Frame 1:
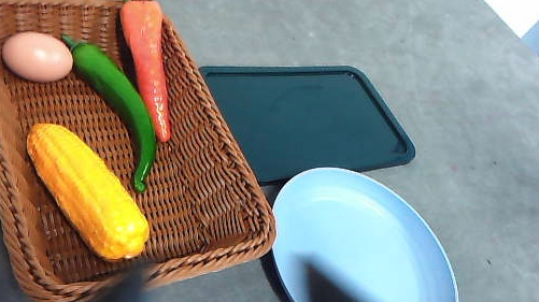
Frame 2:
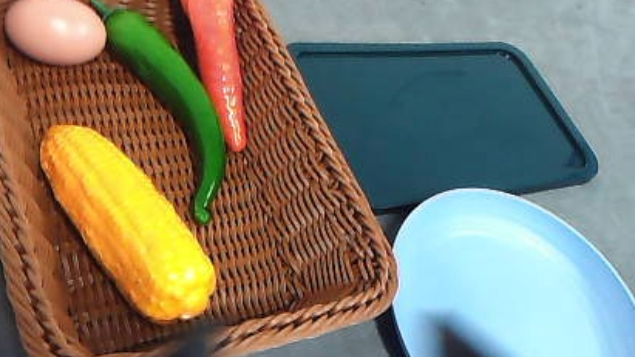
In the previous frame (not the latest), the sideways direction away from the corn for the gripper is right.
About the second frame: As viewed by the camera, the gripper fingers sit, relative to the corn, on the right.
